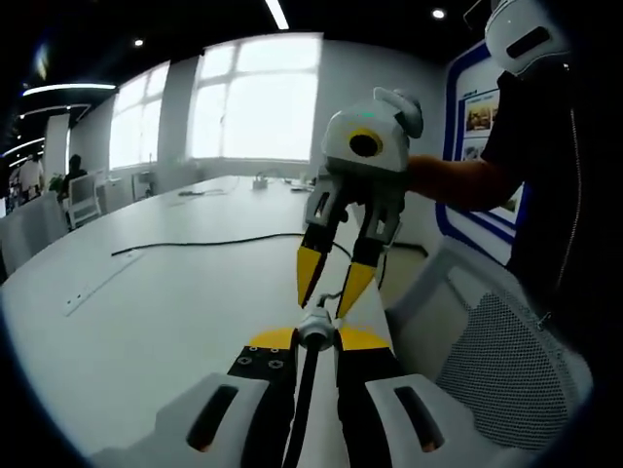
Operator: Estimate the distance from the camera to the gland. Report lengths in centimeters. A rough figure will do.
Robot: The gland is at a depth of 11 centimeters.
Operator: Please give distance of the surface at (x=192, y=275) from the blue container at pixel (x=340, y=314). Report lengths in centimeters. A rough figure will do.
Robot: I can't find the blue container in this picture.
